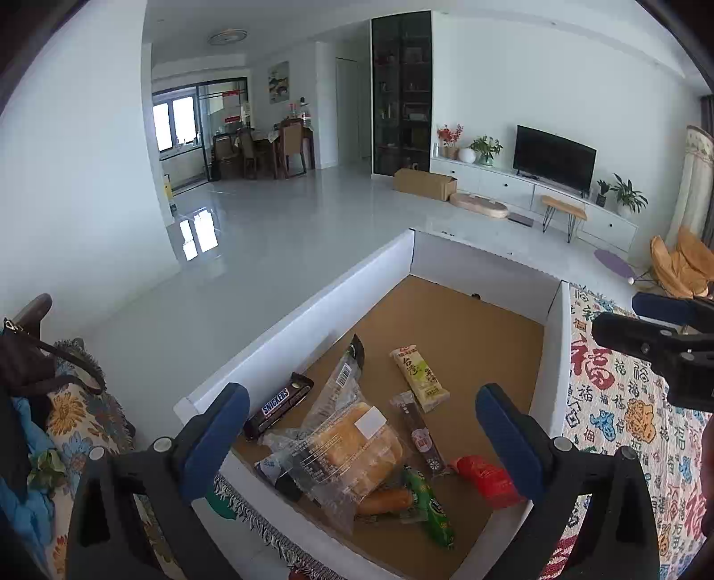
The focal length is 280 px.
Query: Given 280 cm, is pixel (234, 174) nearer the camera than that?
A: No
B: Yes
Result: A
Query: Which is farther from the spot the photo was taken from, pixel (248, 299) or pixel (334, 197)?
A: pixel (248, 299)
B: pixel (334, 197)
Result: B
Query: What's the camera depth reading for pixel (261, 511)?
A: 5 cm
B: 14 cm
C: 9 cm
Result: B
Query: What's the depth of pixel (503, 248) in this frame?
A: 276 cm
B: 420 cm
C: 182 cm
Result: C
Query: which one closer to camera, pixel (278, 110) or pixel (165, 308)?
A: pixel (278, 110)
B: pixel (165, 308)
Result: B
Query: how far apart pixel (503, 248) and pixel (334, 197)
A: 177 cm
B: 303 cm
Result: A
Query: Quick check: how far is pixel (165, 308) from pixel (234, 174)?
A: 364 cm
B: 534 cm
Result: A
